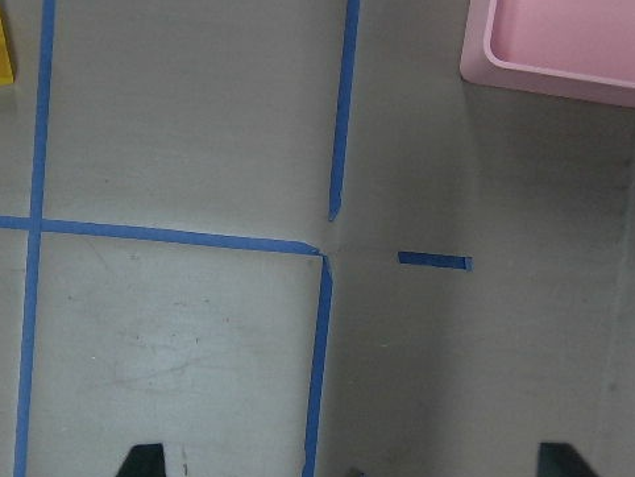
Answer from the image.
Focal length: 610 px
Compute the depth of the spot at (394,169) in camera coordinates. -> Approx. 0.491 m
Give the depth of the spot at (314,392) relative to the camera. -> Approx. 0.504 m
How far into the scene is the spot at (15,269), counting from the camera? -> Approx. 0.493 m
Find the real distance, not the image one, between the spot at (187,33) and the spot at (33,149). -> Approx. 0.154 m
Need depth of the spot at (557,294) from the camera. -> Approx. 0.501 m
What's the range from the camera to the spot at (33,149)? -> Approx. 0.485 m
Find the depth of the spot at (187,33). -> Approx. 0.480 m
